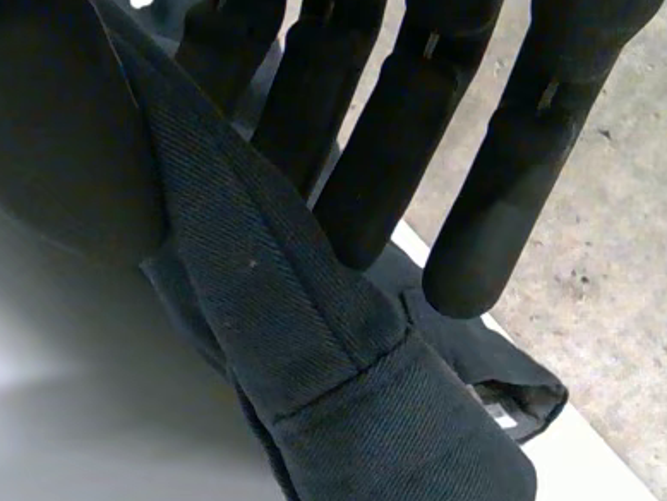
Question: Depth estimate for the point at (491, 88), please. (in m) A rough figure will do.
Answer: 0.61 m.

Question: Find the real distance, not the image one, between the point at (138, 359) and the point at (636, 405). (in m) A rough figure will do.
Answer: 0.47 m.

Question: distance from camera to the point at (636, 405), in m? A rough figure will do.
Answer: 0.56 m.

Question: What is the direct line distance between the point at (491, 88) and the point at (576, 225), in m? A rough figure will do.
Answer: 0.14 m.

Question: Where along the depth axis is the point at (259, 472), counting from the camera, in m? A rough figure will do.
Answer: 0.22 m.

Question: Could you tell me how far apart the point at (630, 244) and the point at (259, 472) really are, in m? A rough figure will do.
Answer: 0.44 m.

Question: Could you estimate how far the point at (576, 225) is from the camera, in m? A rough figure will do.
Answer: 0.58 m.

